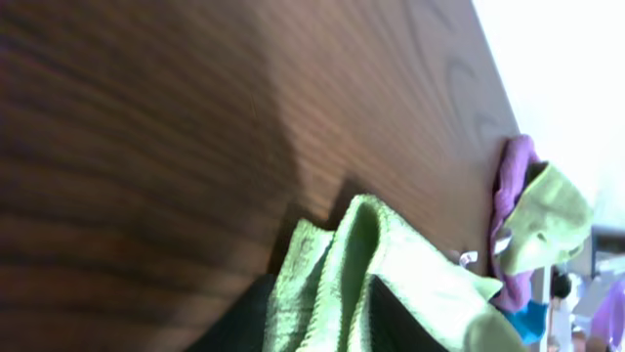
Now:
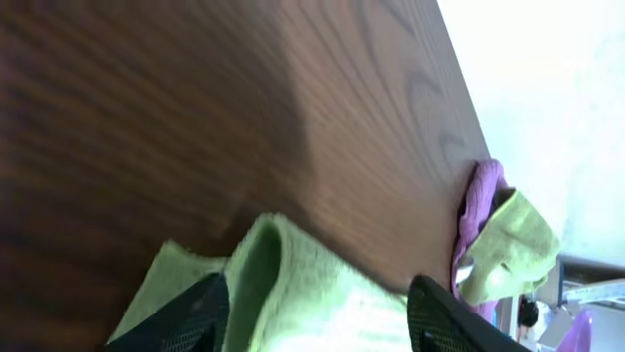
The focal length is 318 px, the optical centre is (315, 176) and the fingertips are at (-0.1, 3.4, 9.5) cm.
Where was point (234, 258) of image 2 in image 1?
[339, 231]
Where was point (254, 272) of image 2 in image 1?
[357, 241]
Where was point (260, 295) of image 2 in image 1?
[364, 258]
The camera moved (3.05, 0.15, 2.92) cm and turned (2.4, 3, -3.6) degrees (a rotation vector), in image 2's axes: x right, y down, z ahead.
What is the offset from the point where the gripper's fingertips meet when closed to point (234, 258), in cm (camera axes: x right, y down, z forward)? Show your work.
Match in image 1: (339, 231)
Lens distortion: small
Without the rotation = (339, 231) rotated by (-2.4, -3, 3.6) degrees = (319, 246)
Shift in x = 319 − 234 = 85 px
Pixels from centre = 319 − 315 = 4 px
Depth = (focal length × move right − pixels from centre × move ahead) / shift = (318 × 3.05 − 4 × 2.92) / 85 = (969.9 − 11.68) / 85 = 958.22 / 85 = 11.3 cm
Right of the camera = (x − centre x) × depth / focal length = (234 − 315) × 11.3 / 318 = -2.9 cm
Down from the camera = (y − centre y) × depth / focal length = (258 − 176) × 11.3 / 318 = 2.9 cm
Offset = (right, down, depth) − fingertips = (-2.9, 2.9, 11.3) − (-0.1, 3.4, 9.5) = (-2.8, -0.5, 1.8) cm
Between the fingers? no
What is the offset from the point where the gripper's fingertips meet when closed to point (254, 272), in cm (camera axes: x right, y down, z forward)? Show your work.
Match in image 1: (357, 241)
Lens distortion: small
Without the rotation = (357, 241) rotated by (-2.4, -3, 3.6) degrees = (336, 257)
Shift in x = 336 − 254 = 82 px
Pixels from centre = 336 − 315 = 21 px
Depth = (focal length × move right − pixels from centre × move ahead) / shift = (318 × 3.05 − 21 × 2.92) / 82 = (969.9 − 61.32) / 82 = 908.58 / 82 = 11.1 cm
Right of the camera = (x − centre x) × depth / focal length = (254 − 315) × 11.1 / 318 = -2.1 cm
Down from the camera = (y − centre y) × depth / focal length = (272 − 176) × 11.1 / 318 = 3.4 cm
Offset = (right, down, depth) − fingertips = (-2.1, 3.4, 11.1) − (-0.1, 3.4, 9.5) = (-2.0, 0.0, 1.6) cm
Between the fingers? maybe
